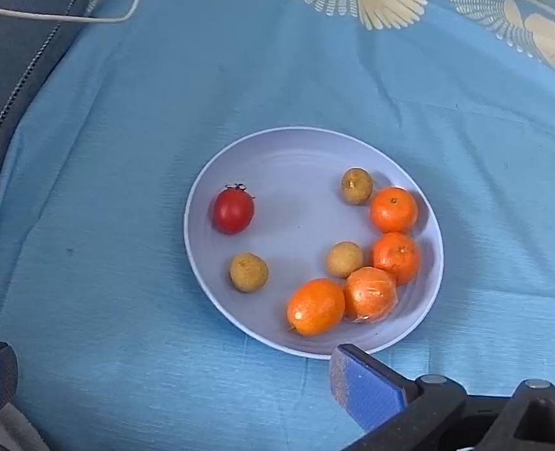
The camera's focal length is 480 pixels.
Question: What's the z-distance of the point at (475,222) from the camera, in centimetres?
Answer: Looks like 39.7 cm.

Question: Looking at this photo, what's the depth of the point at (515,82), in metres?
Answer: I'd say 0.521 m.

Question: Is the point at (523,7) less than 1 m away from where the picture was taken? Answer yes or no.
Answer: yes

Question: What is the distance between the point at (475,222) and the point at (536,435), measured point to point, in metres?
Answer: About 0.335 m, straight-line.

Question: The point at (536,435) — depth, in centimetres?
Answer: The point at (536,435) sits about 8.6 cm away.

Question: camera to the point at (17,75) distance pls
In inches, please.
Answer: Roughly 14.1 in from the viewpoint.

